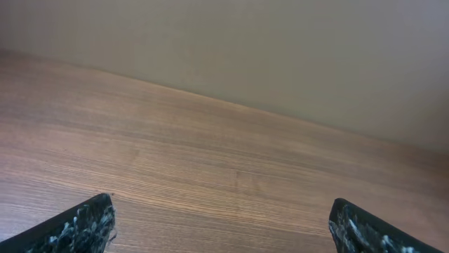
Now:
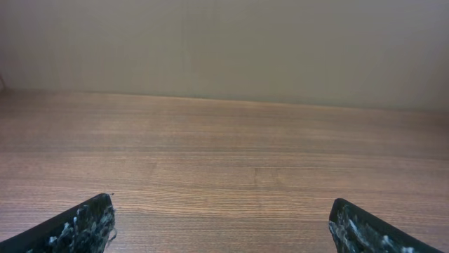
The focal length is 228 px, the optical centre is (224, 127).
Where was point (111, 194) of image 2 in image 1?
[89, 175]
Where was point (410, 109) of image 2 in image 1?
[386, 139]
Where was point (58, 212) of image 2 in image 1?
[28, 185]
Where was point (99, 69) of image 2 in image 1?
[93, 44]
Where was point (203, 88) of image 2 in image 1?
[196, 84]
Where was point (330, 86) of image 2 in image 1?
[319, 104]
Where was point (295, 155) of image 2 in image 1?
[276, 165]
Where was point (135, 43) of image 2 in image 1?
[136, 25]
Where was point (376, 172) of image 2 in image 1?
[349, 193]
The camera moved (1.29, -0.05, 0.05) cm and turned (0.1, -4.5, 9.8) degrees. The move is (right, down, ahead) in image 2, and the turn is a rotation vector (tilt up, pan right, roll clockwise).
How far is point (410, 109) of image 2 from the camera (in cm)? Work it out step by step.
In image 1: (386, 139)
Lens distortion: small
Without the rotation = (386, 139) rotated by (-0.1, 4.5, -9.8) degrees = (414, 109)
Shift in x = 414 − 410 = 4 px, too small to triangulate
Estimated depth ≈ 65.7 cm
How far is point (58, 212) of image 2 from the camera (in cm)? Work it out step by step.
In image 1: (28, 185)
Lens distortion: small
Without the rotation = (28, 185) rotated by (-0.1, 4.5, -9.8) degrees = (69, 211)
Shift in x = 69 − 58 = 11 px
Pixels from centre = 69 − 224 = -155 px
Depth = (focal length × move right − pixels from centre × move ahead) / shift = (228 × 1.29 − (-155) × 0.05) / 11 = (294.12 − (-7.75)) / 11 = 301.87 / 11 = 27.4 cm
